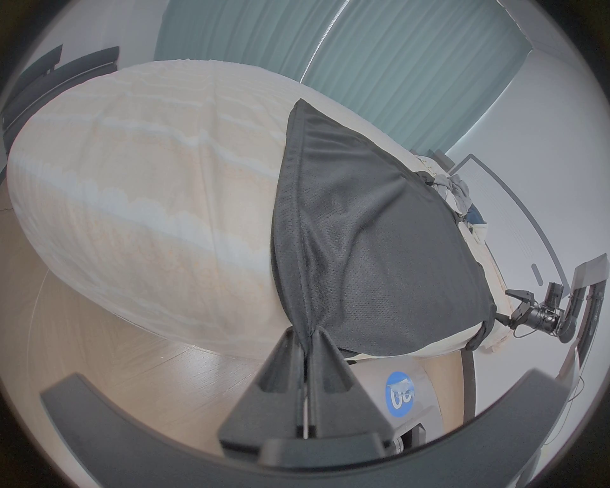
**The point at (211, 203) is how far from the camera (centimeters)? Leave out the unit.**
8.7

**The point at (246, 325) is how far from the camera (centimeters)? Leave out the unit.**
9.5

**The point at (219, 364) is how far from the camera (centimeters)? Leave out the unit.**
33.4

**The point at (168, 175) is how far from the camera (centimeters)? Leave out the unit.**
8.0

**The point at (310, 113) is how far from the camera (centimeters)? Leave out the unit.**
25.4

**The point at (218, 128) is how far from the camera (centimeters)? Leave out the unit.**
12.6

